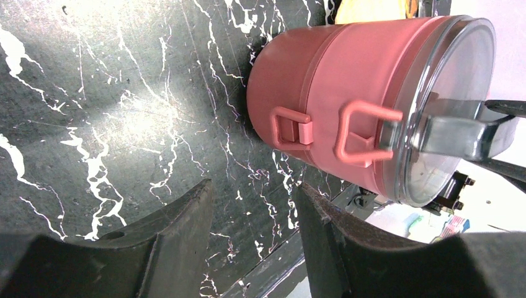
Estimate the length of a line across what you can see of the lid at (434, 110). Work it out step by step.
Real span ≈ 12.5 cm
Edges: (397, 200), (473, 19)
Span in the image = √((473 − 397)² + (200 − 19)²) = 196 px
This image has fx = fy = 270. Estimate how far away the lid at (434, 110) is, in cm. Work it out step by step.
Depth = focal length × real span ÷ span in the image = 270 × 12.5 ÷ 196 = 17.2 cm
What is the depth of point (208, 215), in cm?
13.2
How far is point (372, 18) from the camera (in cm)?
38.9
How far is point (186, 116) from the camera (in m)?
0.263
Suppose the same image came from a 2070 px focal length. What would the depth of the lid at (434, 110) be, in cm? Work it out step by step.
Depth = focal length × real span ÷ span in the image = 2070 × 12.5 ÷ 196 = 132.0 cm
